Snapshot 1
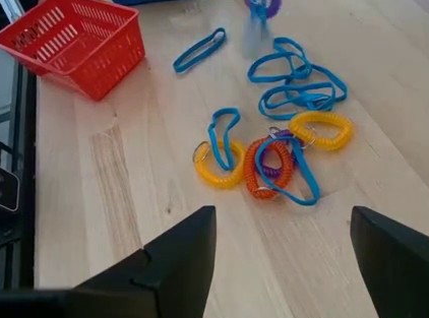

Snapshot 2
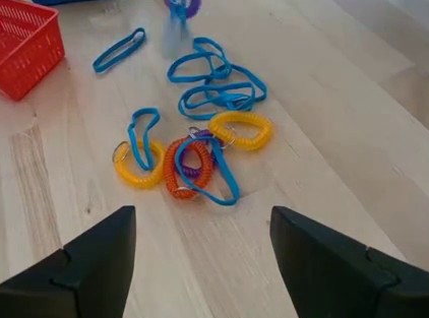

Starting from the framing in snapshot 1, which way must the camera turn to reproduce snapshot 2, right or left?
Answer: right
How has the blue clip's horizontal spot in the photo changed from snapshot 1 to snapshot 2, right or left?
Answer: left
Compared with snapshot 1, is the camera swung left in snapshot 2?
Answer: no
